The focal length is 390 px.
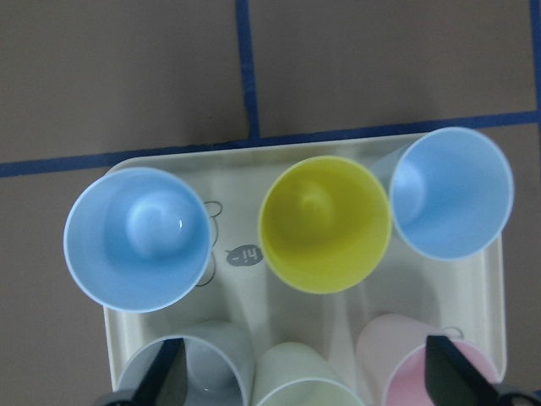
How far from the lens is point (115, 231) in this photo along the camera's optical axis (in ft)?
0.842

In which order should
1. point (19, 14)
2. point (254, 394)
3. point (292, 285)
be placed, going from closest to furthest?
point (292, 285) → point (254, 394) → point (19, 14)

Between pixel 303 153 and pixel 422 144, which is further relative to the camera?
pixel 303 153

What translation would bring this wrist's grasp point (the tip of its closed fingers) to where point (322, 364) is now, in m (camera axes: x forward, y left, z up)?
(0.087, -0.019, -0.044)

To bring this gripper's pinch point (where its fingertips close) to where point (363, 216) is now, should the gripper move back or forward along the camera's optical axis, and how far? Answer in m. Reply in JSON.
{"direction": "forward", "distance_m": 0.080}

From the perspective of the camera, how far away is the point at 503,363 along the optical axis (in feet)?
1.046

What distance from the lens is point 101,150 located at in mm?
282

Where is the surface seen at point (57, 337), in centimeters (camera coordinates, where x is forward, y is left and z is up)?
(28.3, 15.6, -9.7)

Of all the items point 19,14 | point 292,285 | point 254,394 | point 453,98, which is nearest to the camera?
point 292,285

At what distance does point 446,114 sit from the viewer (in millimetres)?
311

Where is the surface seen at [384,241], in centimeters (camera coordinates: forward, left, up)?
(21.7, -6.2, -2.0)

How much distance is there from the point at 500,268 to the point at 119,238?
29.1 centimetres

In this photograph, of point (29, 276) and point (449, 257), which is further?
point (29, 276)

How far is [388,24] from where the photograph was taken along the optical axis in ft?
0.991

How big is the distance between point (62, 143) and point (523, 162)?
358 millimetres

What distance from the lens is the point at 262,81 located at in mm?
293

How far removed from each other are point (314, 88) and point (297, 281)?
154 mm

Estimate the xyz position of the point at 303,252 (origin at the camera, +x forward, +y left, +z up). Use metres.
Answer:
(0.273, -0.021, -0.033)

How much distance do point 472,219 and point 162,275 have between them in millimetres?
200

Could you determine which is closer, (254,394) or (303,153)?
(254,394)

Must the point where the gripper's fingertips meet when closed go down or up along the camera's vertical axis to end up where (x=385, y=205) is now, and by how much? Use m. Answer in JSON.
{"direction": "up", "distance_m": 0.057}

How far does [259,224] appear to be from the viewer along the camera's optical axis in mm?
209

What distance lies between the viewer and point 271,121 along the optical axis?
0.295m

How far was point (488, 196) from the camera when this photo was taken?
23.9cm

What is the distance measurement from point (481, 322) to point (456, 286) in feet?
0.124

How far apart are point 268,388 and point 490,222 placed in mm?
163

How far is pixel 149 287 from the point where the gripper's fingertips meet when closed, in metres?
0.113
